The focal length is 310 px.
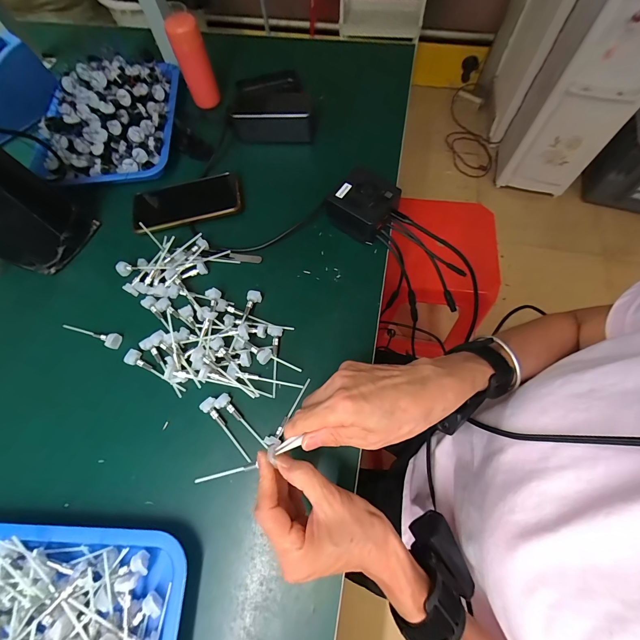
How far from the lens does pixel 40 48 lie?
67.8cm

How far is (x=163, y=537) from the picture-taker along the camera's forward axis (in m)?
0.295

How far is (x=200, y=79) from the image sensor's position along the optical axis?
52.7 cm

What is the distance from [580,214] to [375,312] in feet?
5.656

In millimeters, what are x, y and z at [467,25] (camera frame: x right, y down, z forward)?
(826, -1650, 1745)

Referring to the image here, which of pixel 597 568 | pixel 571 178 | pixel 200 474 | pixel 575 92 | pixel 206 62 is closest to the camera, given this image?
pixel 597 568

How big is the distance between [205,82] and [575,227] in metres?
1.741

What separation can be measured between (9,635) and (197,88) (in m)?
0.733

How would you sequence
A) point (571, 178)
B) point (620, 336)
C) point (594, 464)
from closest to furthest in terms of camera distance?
point (594, 464)
point (620, 336)
point (571, 178)

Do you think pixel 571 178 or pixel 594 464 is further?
pixel 571 178

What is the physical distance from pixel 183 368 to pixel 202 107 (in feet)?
1.601

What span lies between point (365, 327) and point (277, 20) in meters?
2.026

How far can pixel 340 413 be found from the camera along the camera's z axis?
23.9 centimetres

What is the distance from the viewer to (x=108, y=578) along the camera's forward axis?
0.292 m

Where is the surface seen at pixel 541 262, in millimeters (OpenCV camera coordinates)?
(1069, -280, 1504)

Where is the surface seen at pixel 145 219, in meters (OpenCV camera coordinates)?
(-0.271, -0.155, 0.483)

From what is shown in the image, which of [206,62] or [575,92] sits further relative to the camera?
[575,92]

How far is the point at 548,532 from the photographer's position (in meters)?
0.203

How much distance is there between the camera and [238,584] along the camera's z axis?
11.93 inches

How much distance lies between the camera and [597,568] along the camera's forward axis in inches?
6.96

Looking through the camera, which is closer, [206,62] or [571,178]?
[206,62]

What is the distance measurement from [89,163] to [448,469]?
0.674 m

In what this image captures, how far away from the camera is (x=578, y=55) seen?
3.573 feet
